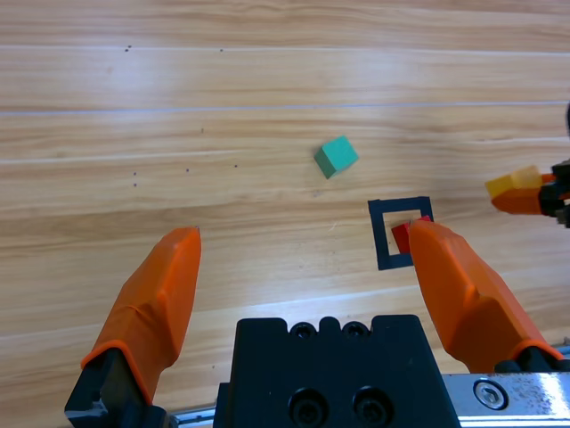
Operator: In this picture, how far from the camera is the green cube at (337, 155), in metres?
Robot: 0.484 metres
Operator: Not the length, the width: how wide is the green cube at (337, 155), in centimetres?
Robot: 5.2 centimetres
